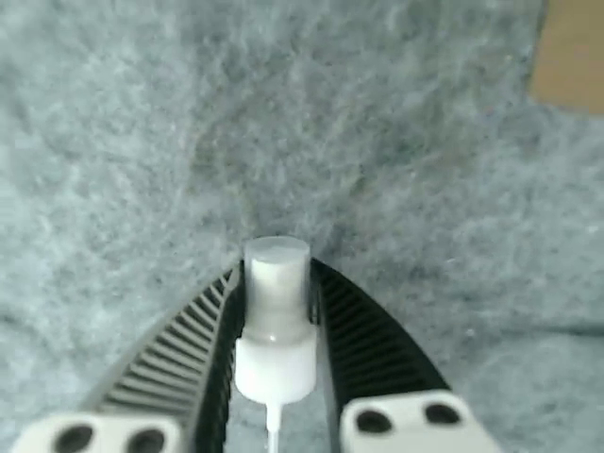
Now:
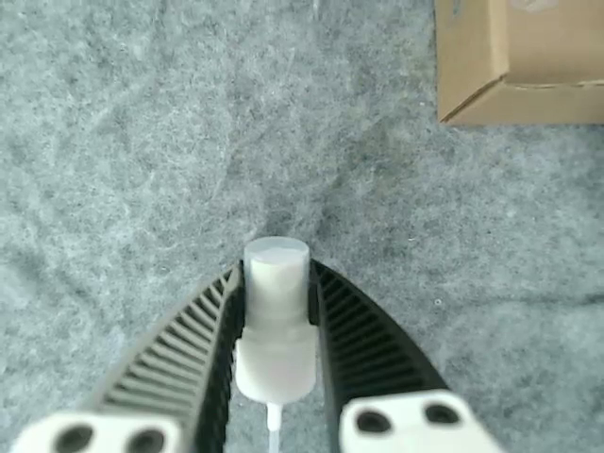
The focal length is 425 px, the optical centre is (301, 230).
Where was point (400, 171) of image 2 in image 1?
[452, 168]
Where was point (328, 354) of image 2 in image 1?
on the gripper
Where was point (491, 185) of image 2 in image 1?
[577, 190]
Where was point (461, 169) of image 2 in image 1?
[543, 167]
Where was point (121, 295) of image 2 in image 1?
[64, 324]
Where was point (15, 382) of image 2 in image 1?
out of view
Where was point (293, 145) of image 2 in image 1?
[294, 126]
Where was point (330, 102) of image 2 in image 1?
[358, 51]
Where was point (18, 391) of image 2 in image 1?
out of view
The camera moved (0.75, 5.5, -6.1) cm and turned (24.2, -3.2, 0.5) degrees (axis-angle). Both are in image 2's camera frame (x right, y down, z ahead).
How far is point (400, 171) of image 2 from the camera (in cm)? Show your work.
Match in image 1: (452, 168)
Lens distortion: small
Without the rotation = (452, 168) rotated by (-24.2, 3.2, -0.5) degrees = (485, 350)
Disparity in y = 350 - 171 = 179 px
Pixels from centre = 350 - 230 = 120 px
Depth = (focal length × move down - pixels from centre × move ahead) / disparity = (425 × 5.5 - 120 × (-6.1)) / 179 = (2337.5 - (-732)) / 179 = 3069.5 / 179 = 17.1 cm
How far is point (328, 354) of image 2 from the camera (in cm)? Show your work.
Match in image 1: it moves with the camera, so can't triangulate
Depth by eye ≈ 9.5 cm
